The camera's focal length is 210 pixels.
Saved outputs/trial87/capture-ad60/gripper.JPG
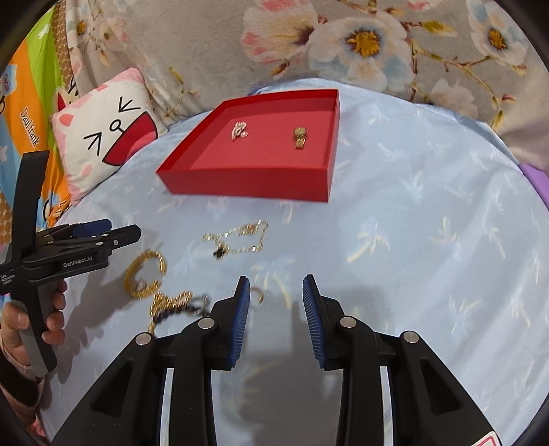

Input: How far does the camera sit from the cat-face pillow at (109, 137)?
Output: 40.6 centimeters
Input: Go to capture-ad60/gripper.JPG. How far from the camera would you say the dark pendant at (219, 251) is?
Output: 20.8 centimeters
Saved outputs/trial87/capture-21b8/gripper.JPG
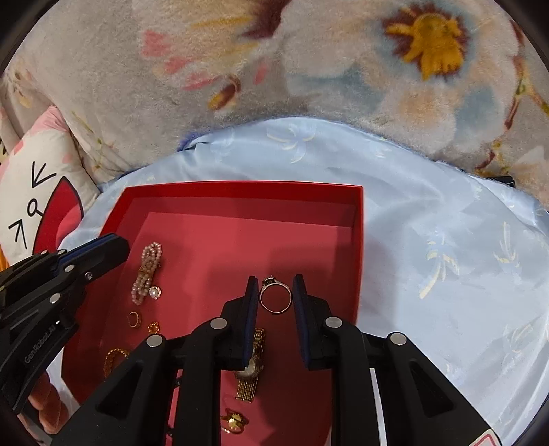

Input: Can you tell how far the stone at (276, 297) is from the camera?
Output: 15.0 centimeters
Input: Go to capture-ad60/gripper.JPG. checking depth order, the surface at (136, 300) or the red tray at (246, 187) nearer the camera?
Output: The surface at (136, 300)
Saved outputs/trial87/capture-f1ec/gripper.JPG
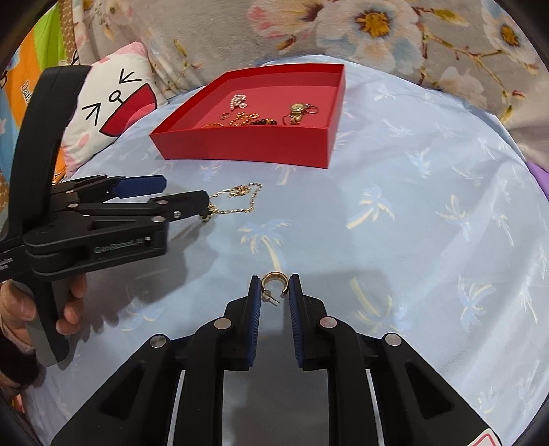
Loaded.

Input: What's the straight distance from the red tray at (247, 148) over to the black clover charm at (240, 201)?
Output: 6.5 centimeters
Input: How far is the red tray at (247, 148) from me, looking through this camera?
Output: 21.3 centimeters
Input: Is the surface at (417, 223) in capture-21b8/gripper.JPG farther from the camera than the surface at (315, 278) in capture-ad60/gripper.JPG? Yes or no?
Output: No
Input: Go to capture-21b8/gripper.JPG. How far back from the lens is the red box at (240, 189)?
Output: 15.6 centimeters
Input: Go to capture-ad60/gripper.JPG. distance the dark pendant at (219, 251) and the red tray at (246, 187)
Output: 8.3 centimeters
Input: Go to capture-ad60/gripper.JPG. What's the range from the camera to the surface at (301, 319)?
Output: 14.9 centimeters
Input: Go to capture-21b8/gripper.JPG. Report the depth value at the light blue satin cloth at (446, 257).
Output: 12.2 centimeters
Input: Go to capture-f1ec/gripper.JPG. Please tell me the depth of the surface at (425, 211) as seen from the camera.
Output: 15.4 centimeters
